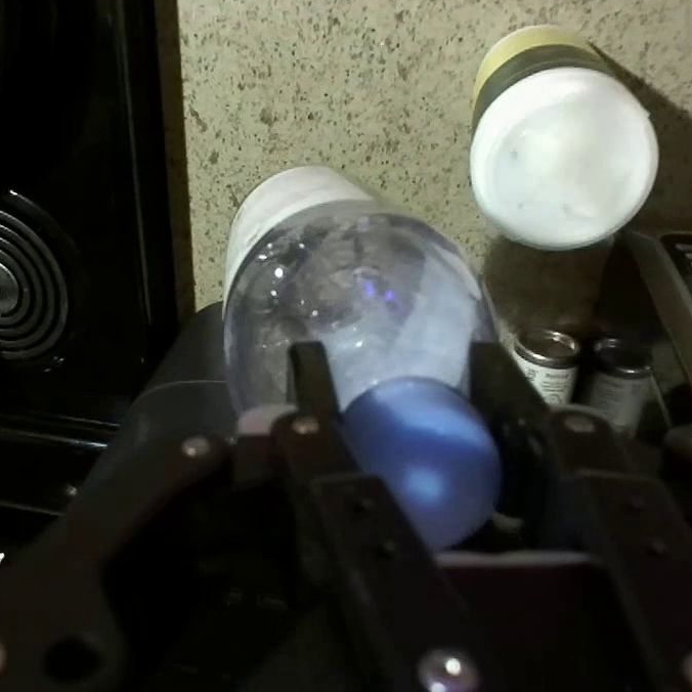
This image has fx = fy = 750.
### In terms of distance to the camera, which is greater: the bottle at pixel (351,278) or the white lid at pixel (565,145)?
white lid

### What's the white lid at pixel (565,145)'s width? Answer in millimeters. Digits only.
83

